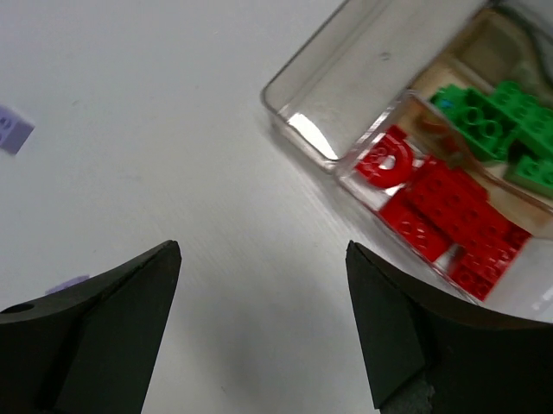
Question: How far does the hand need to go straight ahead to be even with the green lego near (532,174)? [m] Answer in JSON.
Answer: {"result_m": 0.106}

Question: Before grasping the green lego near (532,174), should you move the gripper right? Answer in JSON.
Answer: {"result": true}

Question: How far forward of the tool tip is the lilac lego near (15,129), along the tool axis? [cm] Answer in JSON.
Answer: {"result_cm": 17.3}

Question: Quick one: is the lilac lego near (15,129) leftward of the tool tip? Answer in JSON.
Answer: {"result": true}

